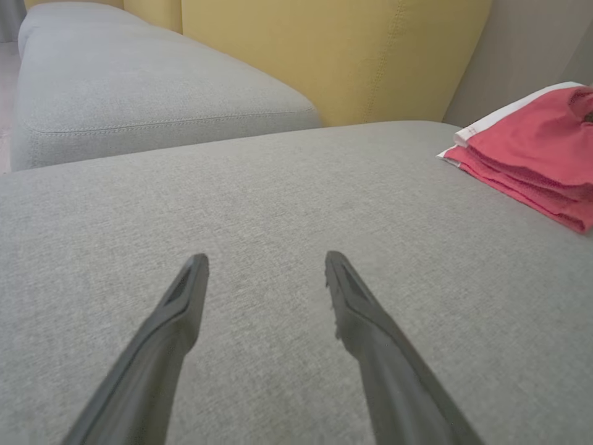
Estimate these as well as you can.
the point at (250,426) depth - 0.106 m
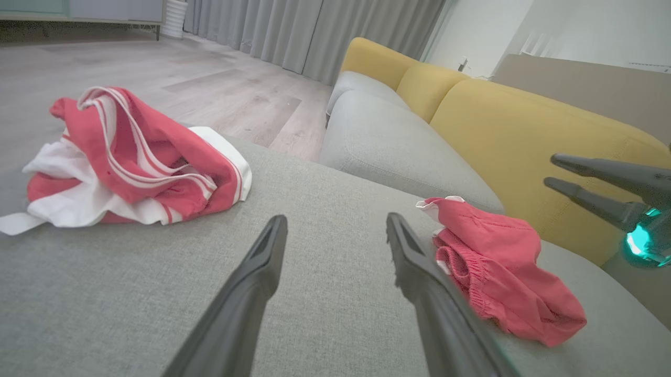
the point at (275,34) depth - 3.325 m
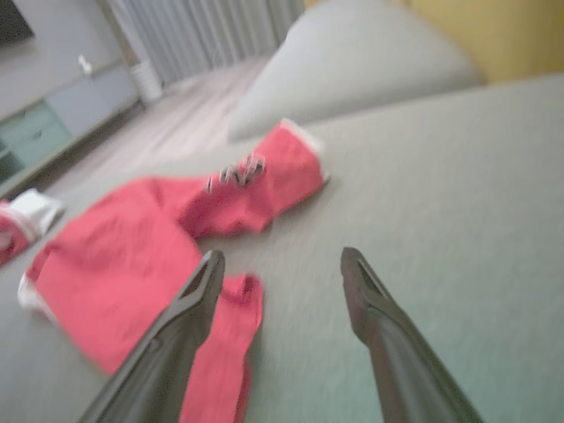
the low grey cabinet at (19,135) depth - 1.866 m
